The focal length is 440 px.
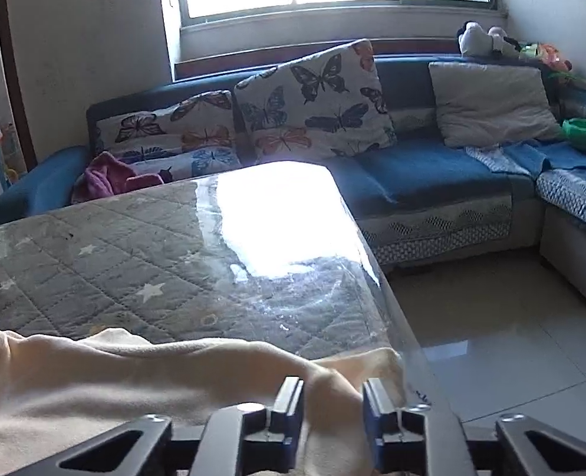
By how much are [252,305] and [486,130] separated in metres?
1.744

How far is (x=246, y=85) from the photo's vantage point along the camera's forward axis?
5.810 feet

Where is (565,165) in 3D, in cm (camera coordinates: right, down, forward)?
(98.2, -29.1, 137.2)

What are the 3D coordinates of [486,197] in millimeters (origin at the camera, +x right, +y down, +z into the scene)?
(651, -149, 1386)

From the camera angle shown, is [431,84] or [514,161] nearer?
[514,161]

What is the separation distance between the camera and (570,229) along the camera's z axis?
4.097 feet

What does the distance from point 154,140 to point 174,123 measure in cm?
10.5

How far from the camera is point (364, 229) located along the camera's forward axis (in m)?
1.393

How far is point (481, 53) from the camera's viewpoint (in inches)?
75.64

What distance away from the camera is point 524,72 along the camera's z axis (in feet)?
5.896

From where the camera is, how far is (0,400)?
0.221m

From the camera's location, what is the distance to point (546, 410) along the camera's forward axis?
2.946ft

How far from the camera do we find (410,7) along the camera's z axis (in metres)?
2.436

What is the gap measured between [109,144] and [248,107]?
61.5 centimetres

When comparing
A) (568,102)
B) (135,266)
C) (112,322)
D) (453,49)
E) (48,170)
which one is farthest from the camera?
(453,49)

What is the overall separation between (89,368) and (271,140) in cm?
161.2

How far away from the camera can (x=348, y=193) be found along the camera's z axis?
4.611ft

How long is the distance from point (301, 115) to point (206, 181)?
128.3 centimetres

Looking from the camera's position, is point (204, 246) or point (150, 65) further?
point (150, 65)

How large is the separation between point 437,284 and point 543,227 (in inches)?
18.31

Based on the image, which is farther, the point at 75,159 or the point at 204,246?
the point at 75,159

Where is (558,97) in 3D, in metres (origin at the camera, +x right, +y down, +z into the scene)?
(1.315, -0.752, 1.853)

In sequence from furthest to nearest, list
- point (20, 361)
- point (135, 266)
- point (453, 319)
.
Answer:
point (453, 319)
point (135, 266)
point (20, 361)
